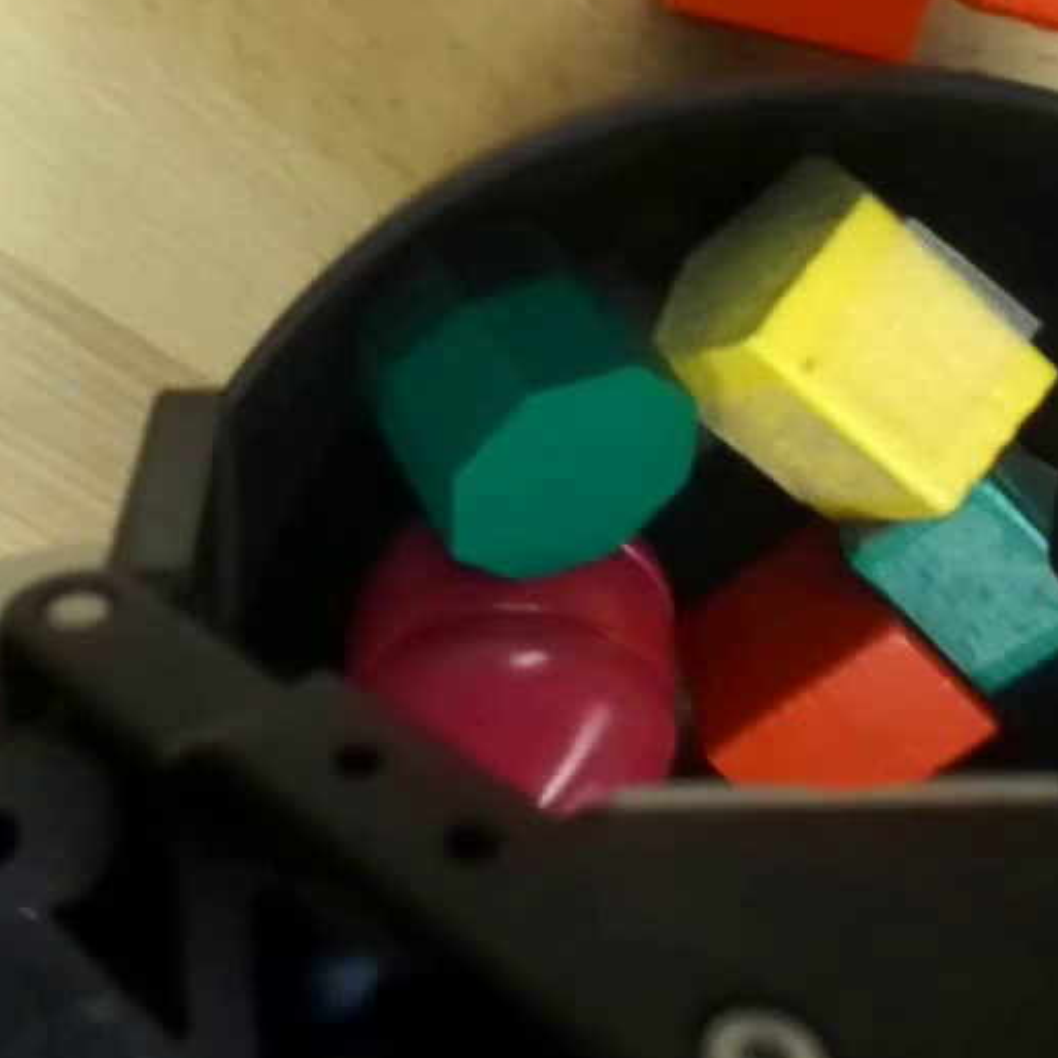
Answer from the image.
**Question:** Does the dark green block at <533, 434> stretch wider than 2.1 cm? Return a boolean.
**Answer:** True

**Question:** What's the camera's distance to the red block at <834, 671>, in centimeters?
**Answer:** The red block at <834, 671> sits about 23.4 cm away.

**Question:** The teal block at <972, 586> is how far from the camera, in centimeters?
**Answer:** I'd estimate 22.8 cm.

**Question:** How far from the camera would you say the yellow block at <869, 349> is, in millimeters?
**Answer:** Roughly 204 mm from the viewpoint.

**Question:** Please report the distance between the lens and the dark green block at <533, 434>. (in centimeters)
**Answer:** About 20.1 cm.

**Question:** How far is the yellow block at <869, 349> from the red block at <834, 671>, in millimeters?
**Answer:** Looks like 57 mm.

